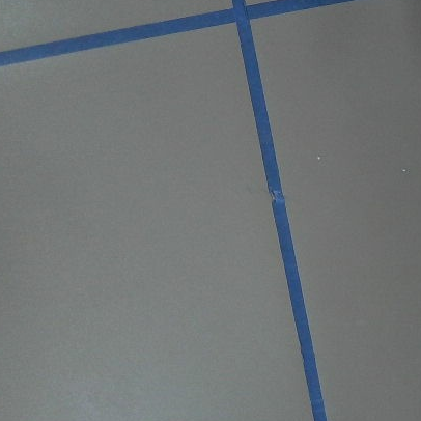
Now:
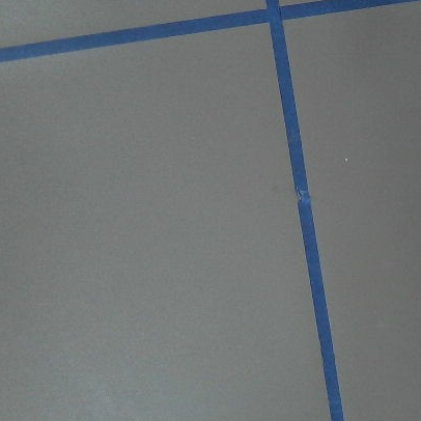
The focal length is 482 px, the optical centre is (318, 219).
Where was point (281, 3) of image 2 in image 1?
[247, 2]
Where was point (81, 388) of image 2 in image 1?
[63, 395]
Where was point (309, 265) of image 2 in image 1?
[286, 265]
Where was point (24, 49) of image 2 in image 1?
out of view
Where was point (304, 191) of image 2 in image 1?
[278, 191]
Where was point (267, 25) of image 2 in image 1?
[234, 25]
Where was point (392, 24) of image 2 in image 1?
[360, 19]
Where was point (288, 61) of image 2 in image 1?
[257, 61]
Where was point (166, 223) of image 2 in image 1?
[141, 228]
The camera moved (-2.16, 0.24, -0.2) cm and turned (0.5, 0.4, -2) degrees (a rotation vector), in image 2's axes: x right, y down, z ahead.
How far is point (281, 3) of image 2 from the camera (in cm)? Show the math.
Same point in image 1: (247, 2)
Lens distortion: small
With the camera's turn undone = (247, 2) rotated by (-0.5, -0.4, 2) degrees = (251, 4)
Parallax in x = 251 - 281 = -30 px
Pixels from centre = 251 - 318 = -67 px
Depth = (focal length × move right - pixels from centre × move ahead) / parallax = (482 × (-2.16) - (-67) × (-0.2)) / (-30) = (-1041.12 - 13.4) / (-30) = -1054.52 / (-30) = 35.2 cm
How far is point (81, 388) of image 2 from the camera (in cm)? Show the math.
Same point in image 1: (63, 395)
Lens distortion: small
With the camera's turn undone = (63, 395) rotated by (-0.5, -0.4, 2) degrees = (52, 391)
Parallax in x = 52 - 81 = -29 px
Pixels from centre = 52 - 318 = -266 px
Depth = (focal length × move right - pixels from centre × move ahead) / parallax = (482 × (-2.16) - (-266) × (-0.2)) / (-29) = (-1041.12 - 53.2) / (-29) = -1094.32 / (-29) = 37.7 cm
